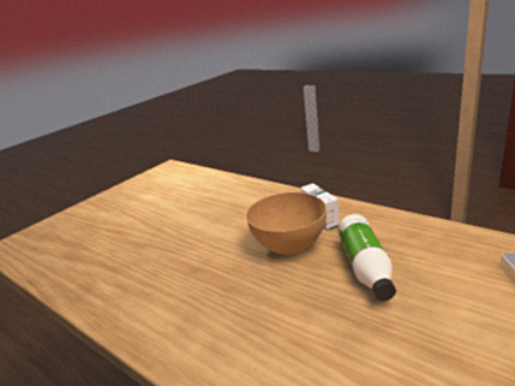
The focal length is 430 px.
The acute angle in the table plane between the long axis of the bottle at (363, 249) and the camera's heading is 0 degrees.
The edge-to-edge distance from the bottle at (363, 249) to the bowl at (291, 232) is 0.9 inches.
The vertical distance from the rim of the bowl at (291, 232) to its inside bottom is 2.6 inches.
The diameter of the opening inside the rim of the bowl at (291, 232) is 5.3 inches.
